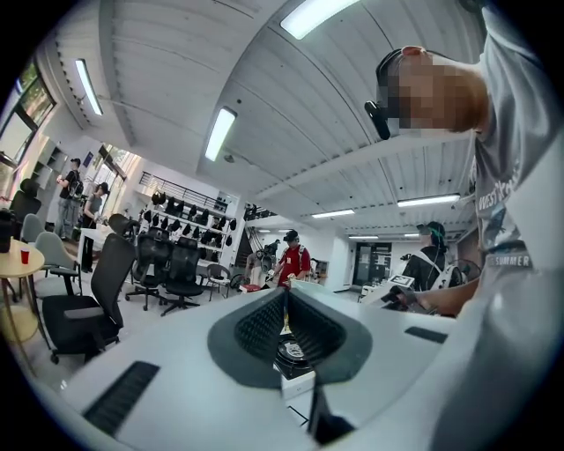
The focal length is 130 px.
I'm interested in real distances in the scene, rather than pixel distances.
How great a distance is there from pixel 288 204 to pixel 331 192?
1.62m

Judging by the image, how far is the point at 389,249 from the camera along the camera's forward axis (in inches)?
184.90

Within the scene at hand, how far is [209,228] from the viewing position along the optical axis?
2807mm

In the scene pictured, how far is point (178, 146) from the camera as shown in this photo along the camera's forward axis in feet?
7.26

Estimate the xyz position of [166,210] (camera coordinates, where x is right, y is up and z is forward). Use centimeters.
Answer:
(-247.7, 31.3, 230.1)

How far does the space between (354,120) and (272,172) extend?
1.97 m

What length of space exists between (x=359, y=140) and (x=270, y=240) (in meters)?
4.71

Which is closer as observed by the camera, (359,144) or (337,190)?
(359,144)

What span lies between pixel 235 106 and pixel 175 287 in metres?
2.63

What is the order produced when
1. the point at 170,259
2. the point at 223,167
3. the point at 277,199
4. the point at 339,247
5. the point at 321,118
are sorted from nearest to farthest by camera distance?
the point at 321,118 → the point at 170,259 → the point at 223,167 → the point at 277,199 → the point at 339,247

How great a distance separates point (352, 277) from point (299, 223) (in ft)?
11.66

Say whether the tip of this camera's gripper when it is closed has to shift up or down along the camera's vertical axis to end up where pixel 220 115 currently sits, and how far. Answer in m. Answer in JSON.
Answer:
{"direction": "up", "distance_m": 1.360}

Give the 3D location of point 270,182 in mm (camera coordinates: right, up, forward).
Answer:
(-344, 1120, 3367)

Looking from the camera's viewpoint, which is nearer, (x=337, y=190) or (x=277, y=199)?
(x=337, y=190)

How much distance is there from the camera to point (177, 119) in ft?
5.08

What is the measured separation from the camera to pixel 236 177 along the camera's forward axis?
337.7cm

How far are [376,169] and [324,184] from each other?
3.861 ft

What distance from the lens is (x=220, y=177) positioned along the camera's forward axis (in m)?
3.46

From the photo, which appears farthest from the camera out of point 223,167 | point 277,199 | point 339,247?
point 339,247

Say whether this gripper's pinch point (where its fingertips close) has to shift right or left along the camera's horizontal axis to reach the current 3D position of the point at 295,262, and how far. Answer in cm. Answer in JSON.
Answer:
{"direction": "right", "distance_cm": 18.2}

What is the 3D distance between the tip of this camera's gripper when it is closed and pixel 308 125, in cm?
213.0

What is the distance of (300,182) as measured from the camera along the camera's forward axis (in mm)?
2772

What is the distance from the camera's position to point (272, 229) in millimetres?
5695

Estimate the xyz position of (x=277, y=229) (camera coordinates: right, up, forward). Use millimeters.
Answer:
(-259, -163, 5582)

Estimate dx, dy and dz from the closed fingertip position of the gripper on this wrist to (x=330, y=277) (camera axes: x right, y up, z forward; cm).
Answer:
(182.4, -197.0, 477.0)

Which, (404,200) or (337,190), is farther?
(337,190)

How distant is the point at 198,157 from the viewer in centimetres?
256.6
